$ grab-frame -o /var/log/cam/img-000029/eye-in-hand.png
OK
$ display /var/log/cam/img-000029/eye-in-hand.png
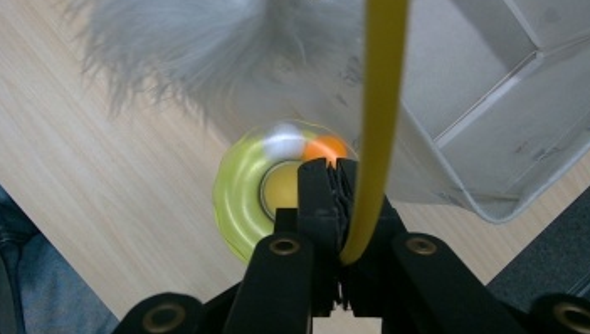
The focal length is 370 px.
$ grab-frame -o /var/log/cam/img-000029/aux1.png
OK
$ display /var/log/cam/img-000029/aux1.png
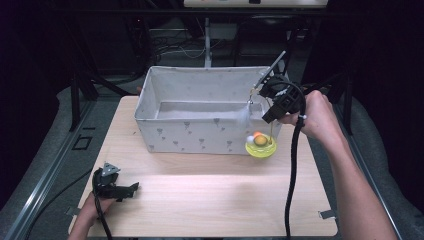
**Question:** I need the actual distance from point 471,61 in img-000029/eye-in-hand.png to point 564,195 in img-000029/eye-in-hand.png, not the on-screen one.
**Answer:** ~19.2 cm

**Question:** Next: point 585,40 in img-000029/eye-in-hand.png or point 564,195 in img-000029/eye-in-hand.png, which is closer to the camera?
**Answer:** Point 585,40 in img-000029/eye-in-hand.png is nearer.

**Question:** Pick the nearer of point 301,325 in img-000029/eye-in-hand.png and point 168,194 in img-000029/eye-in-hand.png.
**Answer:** Point 301,325 in img-000029/eye-in-hand.png.

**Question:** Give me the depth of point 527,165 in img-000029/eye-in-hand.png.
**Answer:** I'd say 23.9 cm.

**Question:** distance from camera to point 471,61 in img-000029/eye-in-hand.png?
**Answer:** Point 471,61 in img-000029/eye-in-hand.png sits about 41.0 cm away.

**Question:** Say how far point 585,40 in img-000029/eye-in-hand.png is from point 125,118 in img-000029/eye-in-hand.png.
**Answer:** About 46.9 cm apart.

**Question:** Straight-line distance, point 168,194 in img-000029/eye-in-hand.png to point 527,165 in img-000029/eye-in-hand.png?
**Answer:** It's about 31.4 cm.

